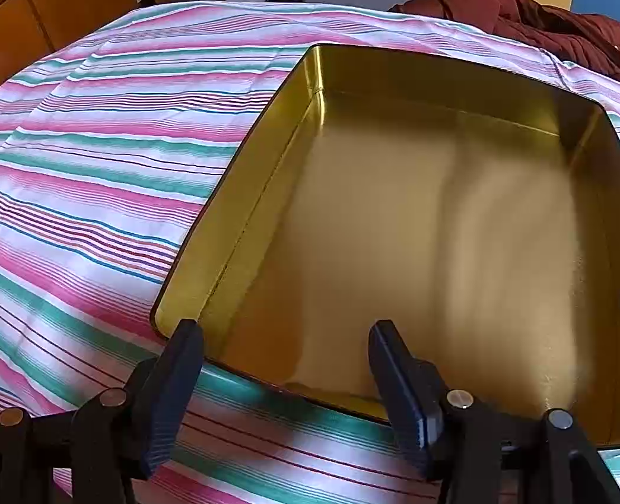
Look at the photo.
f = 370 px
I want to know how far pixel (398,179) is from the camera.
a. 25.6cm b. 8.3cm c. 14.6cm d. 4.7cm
a

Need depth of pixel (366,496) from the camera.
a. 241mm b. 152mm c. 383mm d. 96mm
b

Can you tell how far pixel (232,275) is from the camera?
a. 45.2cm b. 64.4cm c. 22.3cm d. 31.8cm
c

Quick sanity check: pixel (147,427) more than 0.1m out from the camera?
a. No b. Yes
a

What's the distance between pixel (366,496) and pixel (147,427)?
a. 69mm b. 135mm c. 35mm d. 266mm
b

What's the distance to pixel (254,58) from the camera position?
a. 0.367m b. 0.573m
a

